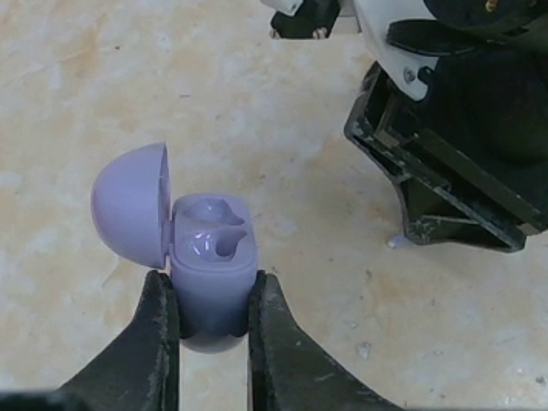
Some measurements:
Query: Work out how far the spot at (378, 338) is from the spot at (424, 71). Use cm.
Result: My estimate is 15.5 cm.
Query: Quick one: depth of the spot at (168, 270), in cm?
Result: Approximately 13.4 cm.
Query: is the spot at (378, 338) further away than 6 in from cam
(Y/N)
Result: Y
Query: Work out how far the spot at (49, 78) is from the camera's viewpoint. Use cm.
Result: It's 42.5 cm away.
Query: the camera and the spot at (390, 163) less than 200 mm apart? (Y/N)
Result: N
